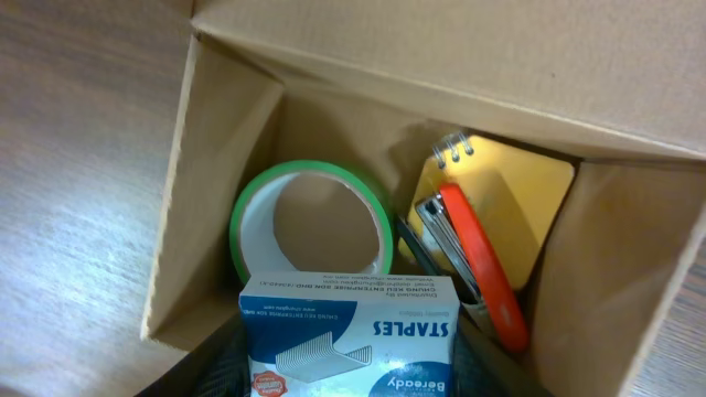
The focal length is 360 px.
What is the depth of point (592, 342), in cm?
14.8
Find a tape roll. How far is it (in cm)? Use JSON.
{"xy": [258, 255], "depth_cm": 21.2}
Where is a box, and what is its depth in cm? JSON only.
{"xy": [364, 345], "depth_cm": 8.1}
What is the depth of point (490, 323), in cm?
20.1
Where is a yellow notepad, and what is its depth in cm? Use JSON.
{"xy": [513, 181], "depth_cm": 20.2}
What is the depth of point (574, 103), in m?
0.117
